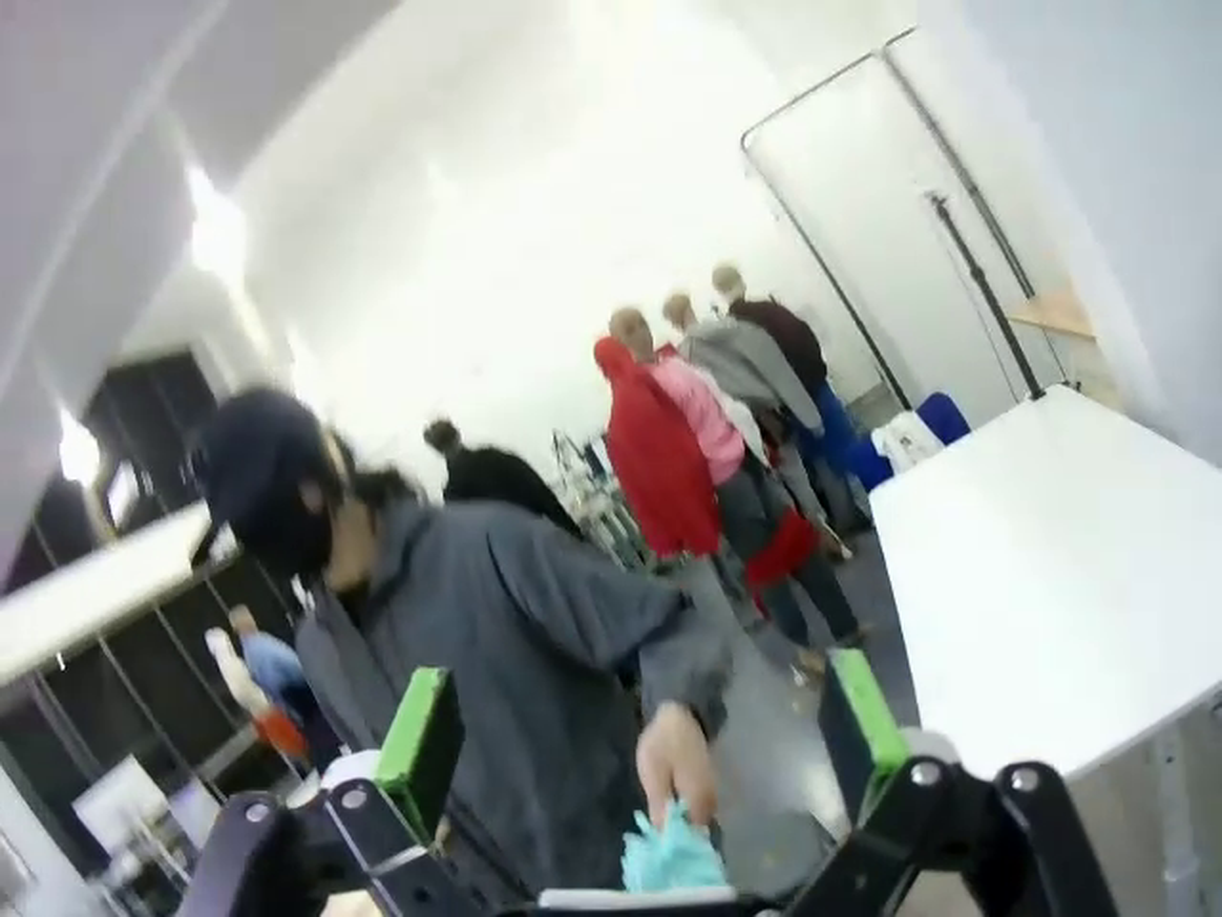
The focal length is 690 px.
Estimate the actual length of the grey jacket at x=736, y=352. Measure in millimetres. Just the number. 758
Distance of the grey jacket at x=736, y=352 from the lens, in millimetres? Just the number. 3092
